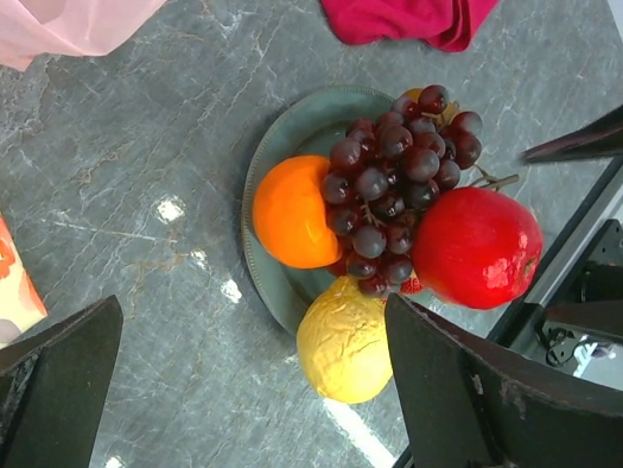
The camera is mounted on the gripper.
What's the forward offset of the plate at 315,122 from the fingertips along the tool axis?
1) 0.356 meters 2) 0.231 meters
2
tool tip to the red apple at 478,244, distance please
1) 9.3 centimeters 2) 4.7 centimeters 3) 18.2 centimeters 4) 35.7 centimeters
3
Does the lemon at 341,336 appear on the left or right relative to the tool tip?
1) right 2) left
1
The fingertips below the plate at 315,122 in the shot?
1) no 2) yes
2
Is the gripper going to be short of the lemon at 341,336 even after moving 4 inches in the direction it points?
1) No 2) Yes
1
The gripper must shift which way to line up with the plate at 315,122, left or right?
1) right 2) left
1
